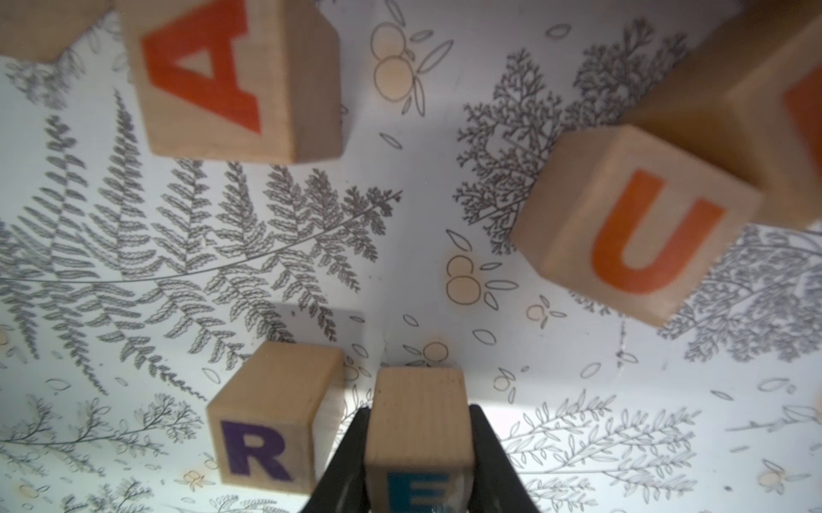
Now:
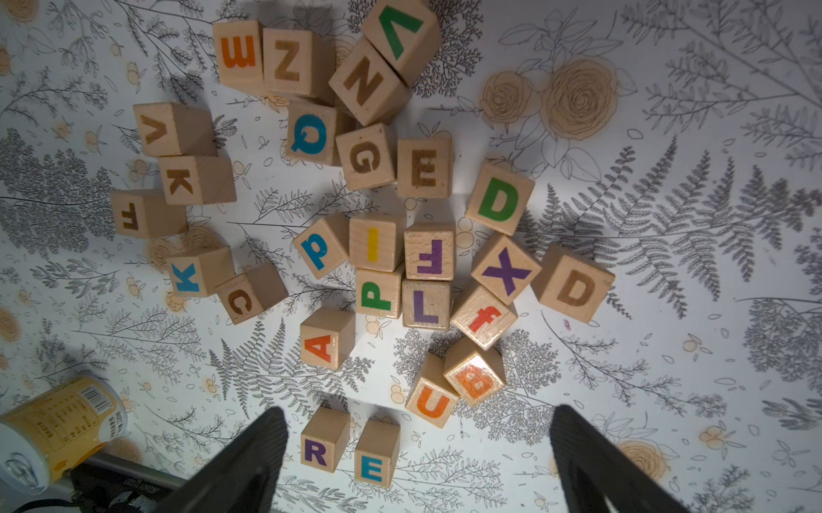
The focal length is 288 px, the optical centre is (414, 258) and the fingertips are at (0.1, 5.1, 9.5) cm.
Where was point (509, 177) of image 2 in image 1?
out of view
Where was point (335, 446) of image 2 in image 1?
[310, 430]
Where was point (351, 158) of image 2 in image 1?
out of view
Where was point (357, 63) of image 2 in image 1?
out of view
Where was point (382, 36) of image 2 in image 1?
out of view
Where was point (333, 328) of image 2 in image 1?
out of view
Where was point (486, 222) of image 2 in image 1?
out of view
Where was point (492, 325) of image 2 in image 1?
out of view
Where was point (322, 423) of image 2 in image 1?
[270, 380]
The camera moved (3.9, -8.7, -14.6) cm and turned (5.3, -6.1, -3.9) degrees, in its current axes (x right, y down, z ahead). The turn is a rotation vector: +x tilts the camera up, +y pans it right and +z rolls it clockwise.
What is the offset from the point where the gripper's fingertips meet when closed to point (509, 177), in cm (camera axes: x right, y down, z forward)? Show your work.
In image 1: out of view, so can't triangulate
Estimated depth ≈ 15.3 cm
Right of the camera ≈ 5.0 cm
Down from the camera ≈ -4.0 cm
From the fingertips = (right, down, depth) − fingertips = (5.0, -4.0, 15.3) − (0.1, 5.1, 9.5) = (4.9, -9.1, 5.8) cm
Would closing now pinch that exact spot? no
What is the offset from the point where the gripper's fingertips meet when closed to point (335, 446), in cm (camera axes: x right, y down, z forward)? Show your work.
In image 1: (310, 430)
Lens distortion: small
Corrected for the turn = (310, 430) rotated by (-5.3, 6.1, 3.9) degrees = (326, 454)
Shift in x = 326 − 335 = -9 px, too small to triangulate
Estimated depth ≈ 22.2 cm
Right of the camera ≈ -6.2 cm
Down from the camera ≈ 13.6 cm
From the fingertips = (right, down, depth) − fingertips = (-6.2, 13.6, 22.2) − (0.1, 5.1, 9.5) = (-6.3, 8.5, 12.7) cm
Would closing now pinch that exact spot? no
